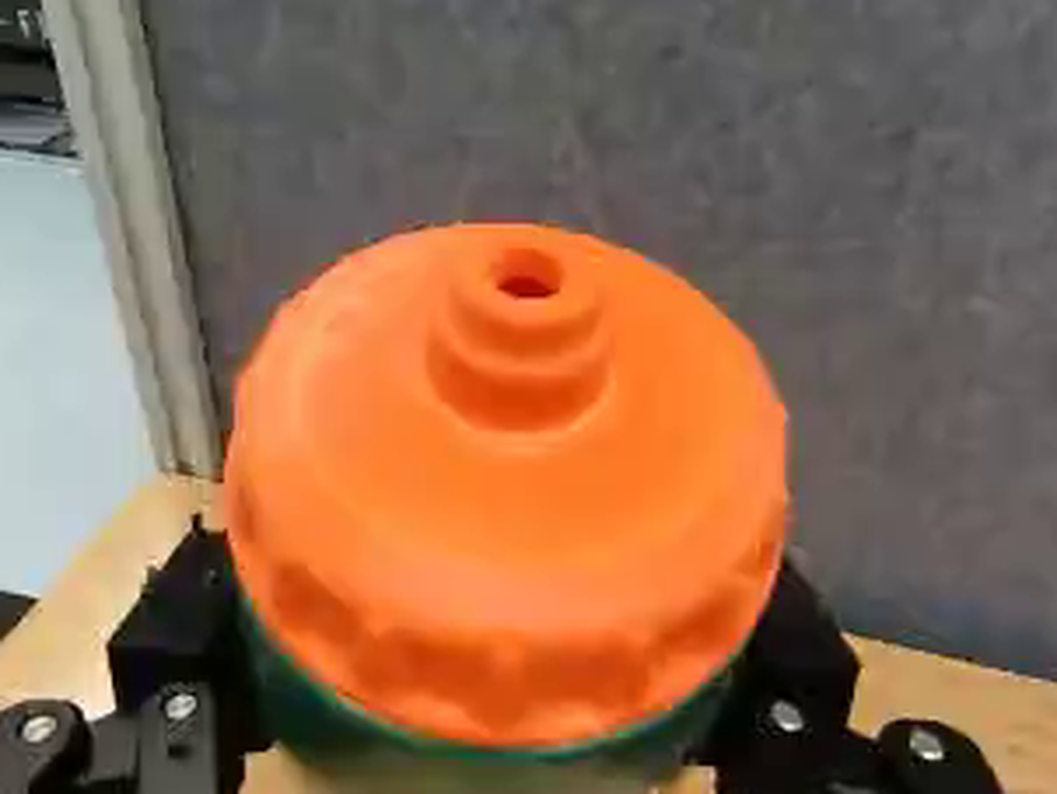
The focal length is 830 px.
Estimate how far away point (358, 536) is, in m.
0.086
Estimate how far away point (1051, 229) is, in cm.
35.7
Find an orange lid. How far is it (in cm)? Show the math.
Pixel: (505, 484)
Edge pixels: (229, 486), (785, 486)
Apparent size = 785 − 229 = 556 px
Real size ≈ 6.4 cm
Distance from the camera = focal length × real size / apparent size = 830 × 6.4 / 556 = 9.6 cm
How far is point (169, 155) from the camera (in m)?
0.456
